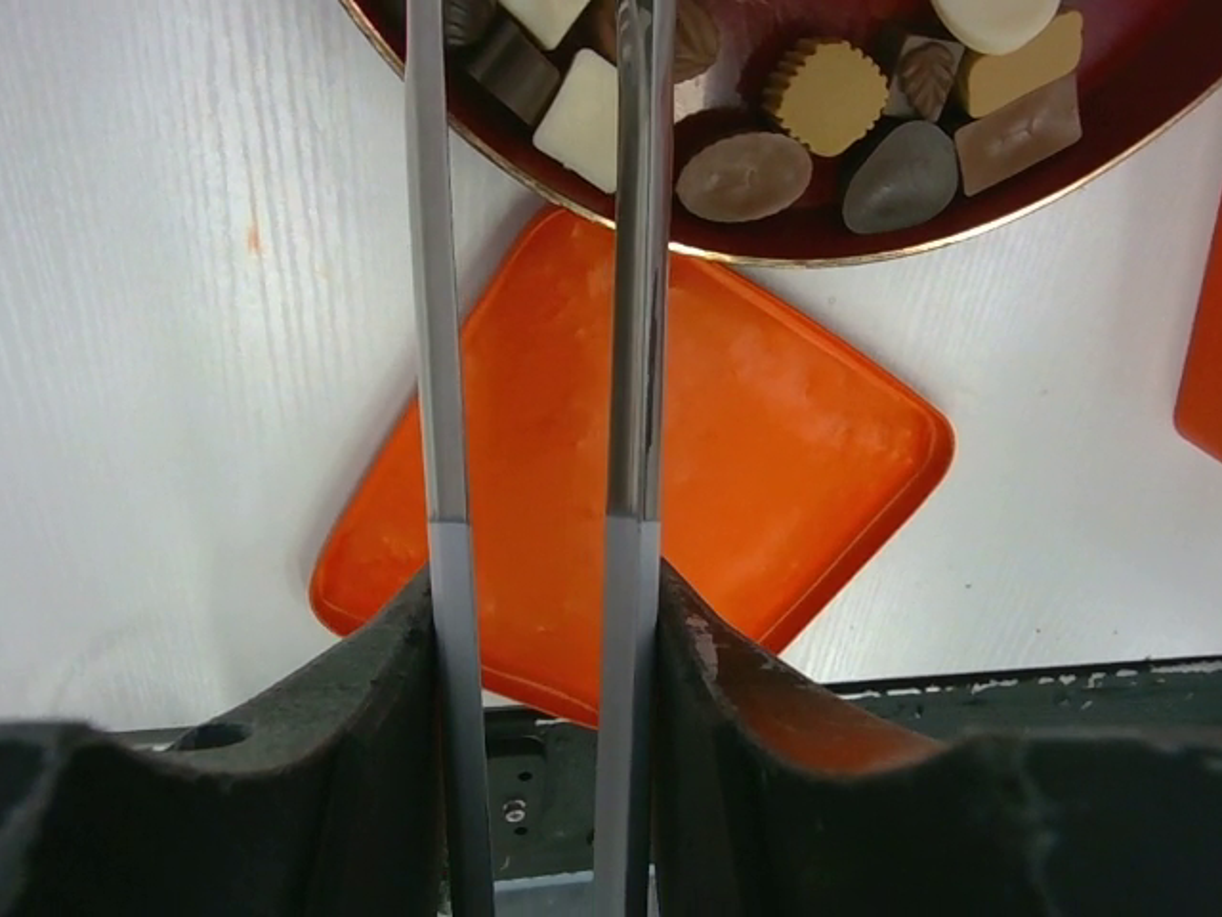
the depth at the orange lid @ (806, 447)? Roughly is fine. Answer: 30 centimetres
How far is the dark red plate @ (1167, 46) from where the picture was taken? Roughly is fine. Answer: 24 centimetres
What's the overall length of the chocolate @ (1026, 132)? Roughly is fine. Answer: 4 centimetres
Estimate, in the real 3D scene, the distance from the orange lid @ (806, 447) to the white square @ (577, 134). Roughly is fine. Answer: 15 centimetres
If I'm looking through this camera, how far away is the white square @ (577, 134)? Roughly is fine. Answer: 21 centimetres
